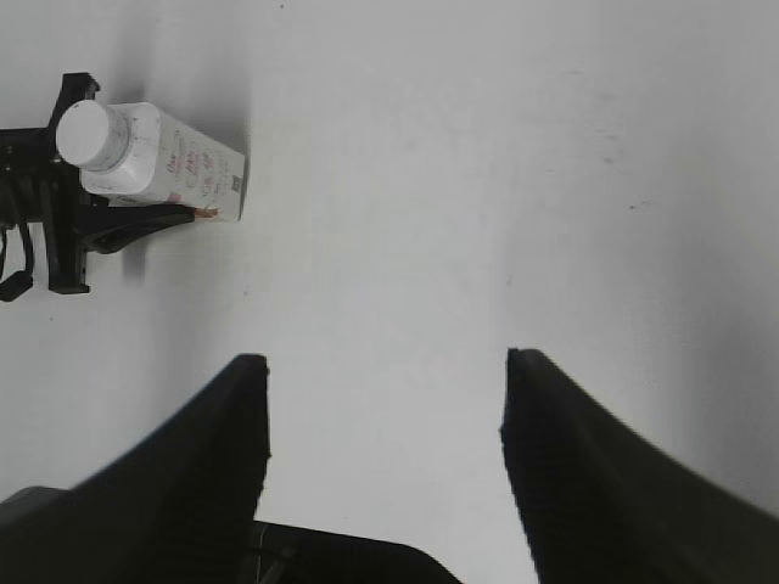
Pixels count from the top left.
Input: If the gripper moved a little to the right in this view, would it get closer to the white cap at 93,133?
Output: no
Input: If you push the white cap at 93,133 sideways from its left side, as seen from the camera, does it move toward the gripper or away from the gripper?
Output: toward the gripper
